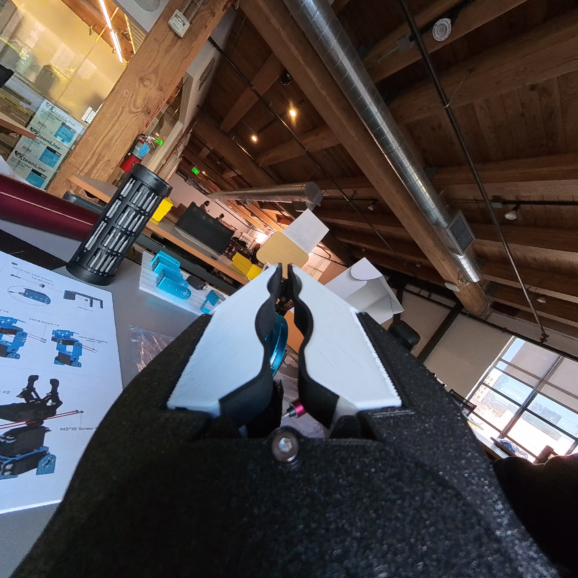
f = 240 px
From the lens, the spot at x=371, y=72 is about 2.5 m away.
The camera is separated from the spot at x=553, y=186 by 2.4 m.
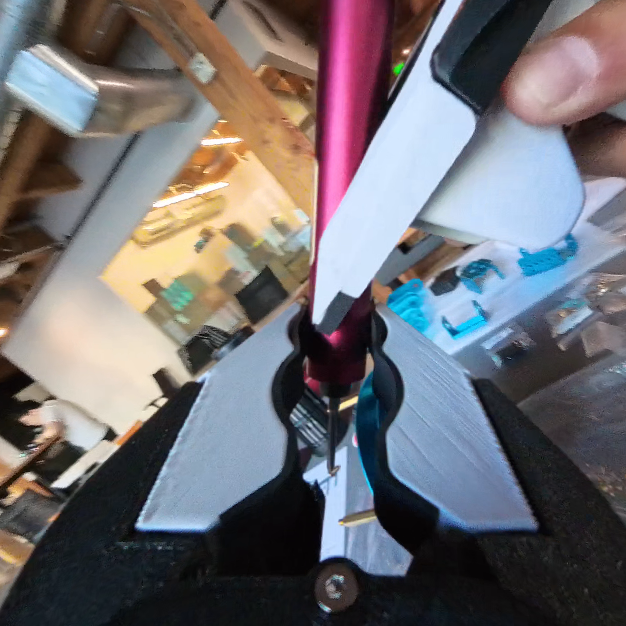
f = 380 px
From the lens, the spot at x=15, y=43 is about 2.4 m away.
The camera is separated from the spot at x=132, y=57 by 3.9 m.
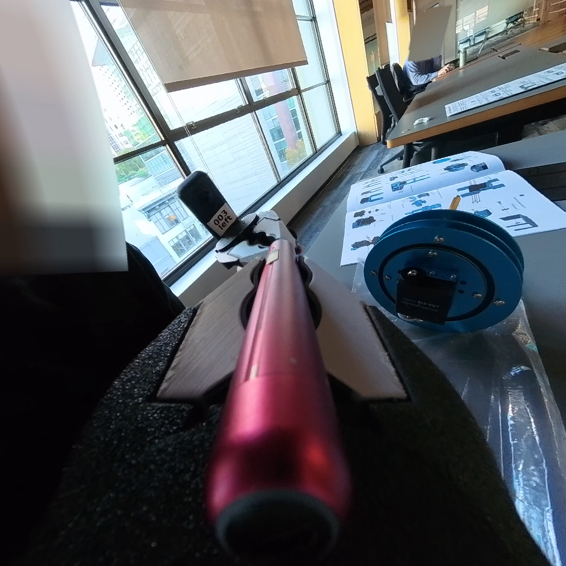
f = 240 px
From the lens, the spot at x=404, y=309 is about 0.2 m away.
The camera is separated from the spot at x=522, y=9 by 3.9 m.
